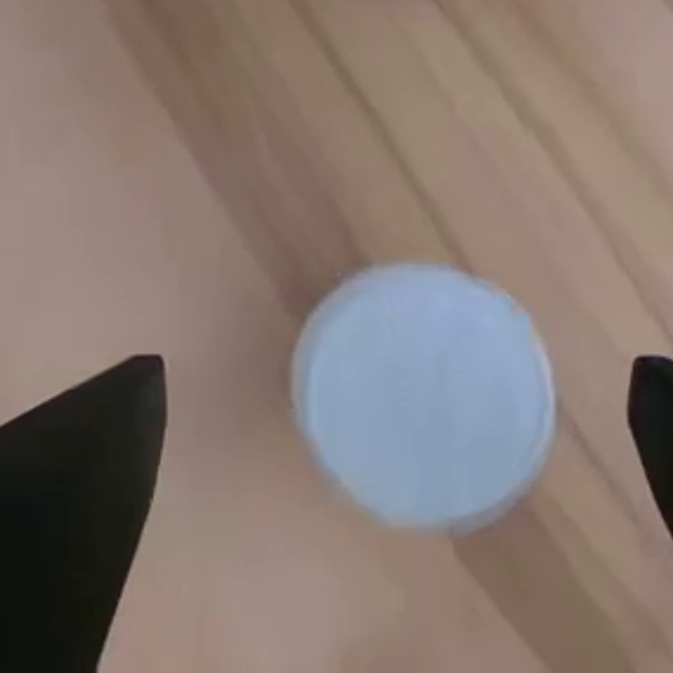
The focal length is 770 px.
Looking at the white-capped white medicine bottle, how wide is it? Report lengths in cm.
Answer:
4.4
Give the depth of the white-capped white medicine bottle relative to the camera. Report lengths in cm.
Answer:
12.8
